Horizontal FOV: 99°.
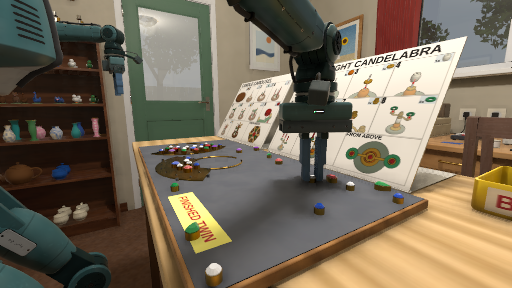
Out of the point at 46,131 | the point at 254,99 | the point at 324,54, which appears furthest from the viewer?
the point at 46,131

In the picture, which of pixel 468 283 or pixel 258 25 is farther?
pixel 258 25

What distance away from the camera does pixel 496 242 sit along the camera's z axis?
0.770 feet

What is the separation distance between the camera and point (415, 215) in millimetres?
294

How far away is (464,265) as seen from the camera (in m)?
0.201

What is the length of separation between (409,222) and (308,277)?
17.2 centimetres

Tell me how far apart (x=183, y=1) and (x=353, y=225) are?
252.2 centimetres

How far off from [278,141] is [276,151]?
0.035 meters

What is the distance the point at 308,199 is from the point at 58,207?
2326 millimetres

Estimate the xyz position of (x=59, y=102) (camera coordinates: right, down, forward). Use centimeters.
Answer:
(-141.3, -29.9, 159.3)

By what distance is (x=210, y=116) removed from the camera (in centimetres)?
242.5

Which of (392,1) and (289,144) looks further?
(392,1)

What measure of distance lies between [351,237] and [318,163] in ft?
0.524

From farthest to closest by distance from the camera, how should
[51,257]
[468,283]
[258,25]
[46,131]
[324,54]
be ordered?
[46,131], [51,257], [324,54], [258,25], [468,283]

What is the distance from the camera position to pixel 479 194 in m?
0.298

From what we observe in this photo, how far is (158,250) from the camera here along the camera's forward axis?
23.0cm

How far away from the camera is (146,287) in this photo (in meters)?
1.207

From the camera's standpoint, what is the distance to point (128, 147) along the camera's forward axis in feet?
6.731

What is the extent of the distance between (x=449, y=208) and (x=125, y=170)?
2.305m

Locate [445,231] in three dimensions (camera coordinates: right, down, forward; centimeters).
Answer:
(21.9, 10.1, 25.6)

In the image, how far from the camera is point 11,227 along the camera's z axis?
1.746 ft

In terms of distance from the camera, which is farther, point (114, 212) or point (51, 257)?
point (114, 212)

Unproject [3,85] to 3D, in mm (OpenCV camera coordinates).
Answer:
(-481, -112, 422)
